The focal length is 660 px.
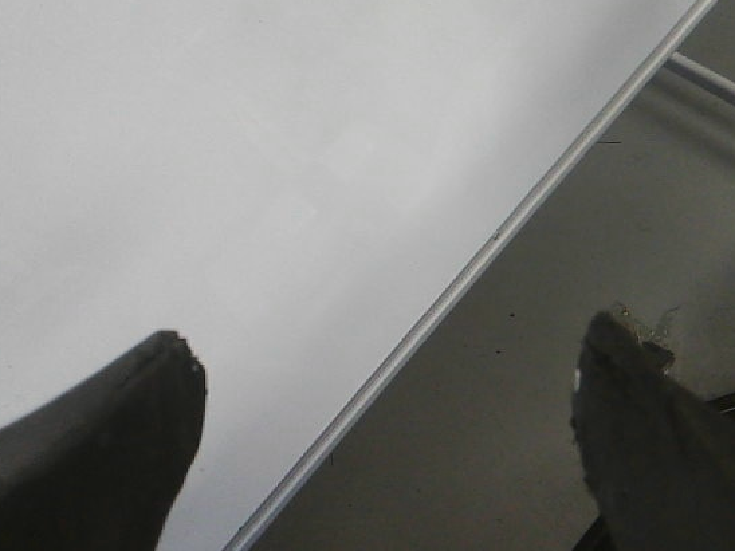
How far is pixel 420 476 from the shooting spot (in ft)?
3.619

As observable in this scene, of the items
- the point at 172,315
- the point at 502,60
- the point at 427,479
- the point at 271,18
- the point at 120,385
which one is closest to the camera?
the point at 120,385

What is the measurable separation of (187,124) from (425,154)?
15.5 cm

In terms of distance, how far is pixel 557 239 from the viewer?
117.2cm

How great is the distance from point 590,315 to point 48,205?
980mm

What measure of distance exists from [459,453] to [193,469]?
76.1 centimetres

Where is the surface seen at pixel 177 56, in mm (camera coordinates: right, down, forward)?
(-91, -105, 313)

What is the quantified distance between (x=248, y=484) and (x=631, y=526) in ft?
1.211

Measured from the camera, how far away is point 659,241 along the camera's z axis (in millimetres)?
1141

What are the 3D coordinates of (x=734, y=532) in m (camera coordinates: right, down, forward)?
(0.040, 0.028, 0.072)

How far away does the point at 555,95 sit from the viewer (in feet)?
1.511

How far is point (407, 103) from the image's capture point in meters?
0.394

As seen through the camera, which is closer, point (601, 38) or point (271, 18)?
point (271, 18)

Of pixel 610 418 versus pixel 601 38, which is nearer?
pixel 610 418

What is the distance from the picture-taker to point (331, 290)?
1.362 feet

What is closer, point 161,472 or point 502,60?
point 161,472

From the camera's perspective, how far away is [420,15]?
37.6 centimetres

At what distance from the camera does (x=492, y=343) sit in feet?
3.753

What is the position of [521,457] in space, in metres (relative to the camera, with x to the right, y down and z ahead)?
(0.248, 0.293, 1.081)

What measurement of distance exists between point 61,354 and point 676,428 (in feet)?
1.039

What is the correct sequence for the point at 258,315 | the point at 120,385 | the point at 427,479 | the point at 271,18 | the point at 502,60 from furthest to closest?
1. the point at 427,479
2. the point at 502,60
3. the point at 258,315
4. the point at 271,18
5. the point at 120,385

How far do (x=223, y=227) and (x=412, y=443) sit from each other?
0.835 meters

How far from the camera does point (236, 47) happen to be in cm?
32.7
